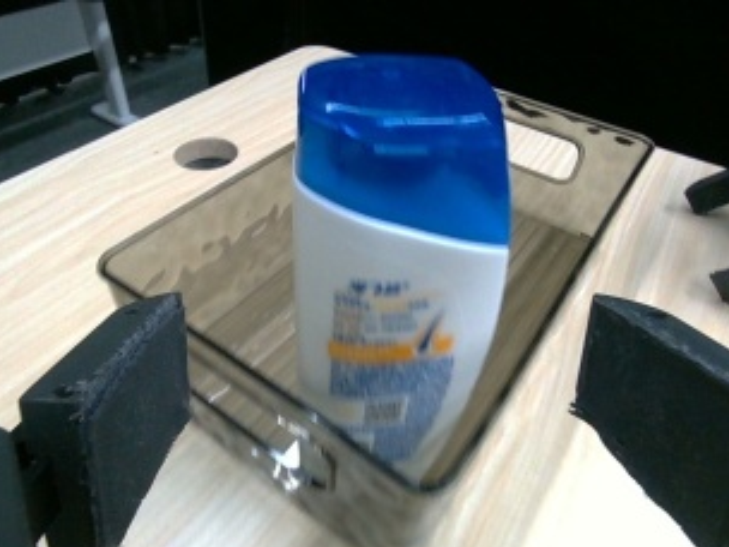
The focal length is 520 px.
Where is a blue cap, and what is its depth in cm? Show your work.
Location: (404, 142)
Edge pixels: (298, 149), (504, 149)
Apparent size = 504 - 298 = 206 px
True size ~ 4.2 cm
Distance from the camera = focal length * true size / apparent size = 520 * 4.2 / 206 = 10.6 cm
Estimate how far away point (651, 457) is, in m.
0.080
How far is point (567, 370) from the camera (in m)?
0.272
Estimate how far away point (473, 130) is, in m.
0.099
